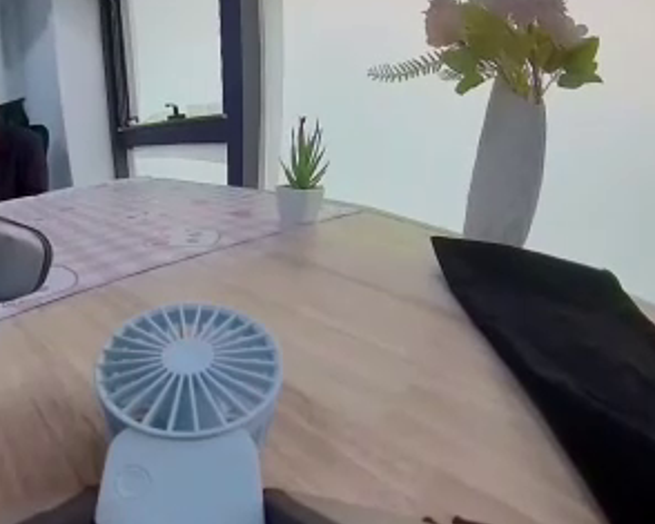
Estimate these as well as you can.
When the fan near (x=190, y=377) and point (x=268, y=199) are compared by camera distance, the farther is point (x=268, y=199).
The depth offset of point (x=201, y=112) relative to point (x=145, y=297) is 1.083m.
The z-distance from the camera to point (x=495, y=328) is 0.245m.
Along the camera's viewing axis, point (x=308, y=139) is 0.483m out.
The distance from point (x=413, y=493) to the fan near (x=190, y=377) is 0.097m.
The z-distance from the camera to point (x=402, y=458) is 0.135m.
Along the camera's viewing axis, point (x=413, y=493) is 0.119m out.
